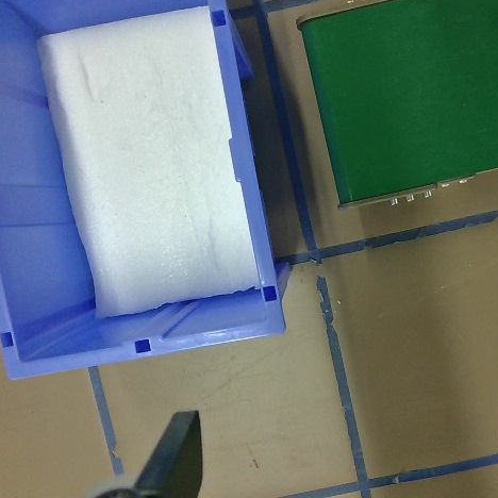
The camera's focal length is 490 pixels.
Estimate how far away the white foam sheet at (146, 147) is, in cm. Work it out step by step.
Physical span ≈ 25.5 cm
Edges: (122, 21), (176, 301)
Span in pixels = √((176 − 122)² + (301 − 21)²) = 285 px
Distance = focal length × physical span ÷ span in pixels = 490 × 25.5 ÷ 285 = 43.8 cm
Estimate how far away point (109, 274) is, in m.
0.45
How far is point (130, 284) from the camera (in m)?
0.45
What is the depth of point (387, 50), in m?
0.40
